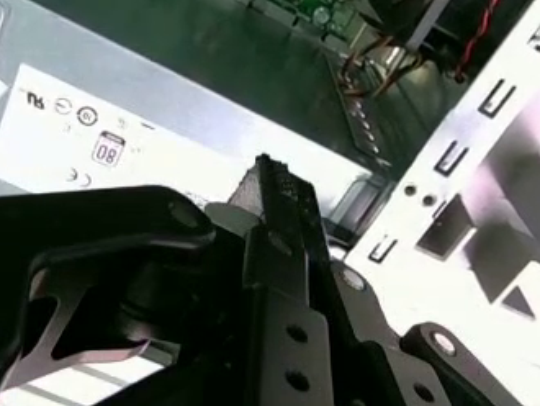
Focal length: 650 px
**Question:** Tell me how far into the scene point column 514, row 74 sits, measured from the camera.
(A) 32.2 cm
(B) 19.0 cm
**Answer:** B

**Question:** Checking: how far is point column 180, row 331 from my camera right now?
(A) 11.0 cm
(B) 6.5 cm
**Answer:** A

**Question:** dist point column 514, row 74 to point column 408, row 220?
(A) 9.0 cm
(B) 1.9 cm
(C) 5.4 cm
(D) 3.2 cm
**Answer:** C

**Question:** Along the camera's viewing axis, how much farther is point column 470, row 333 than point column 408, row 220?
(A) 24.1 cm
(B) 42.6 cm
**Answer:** A

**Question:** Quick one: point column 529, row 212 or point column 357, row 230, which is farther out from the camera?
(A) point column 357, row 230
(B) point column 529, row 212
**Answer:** B

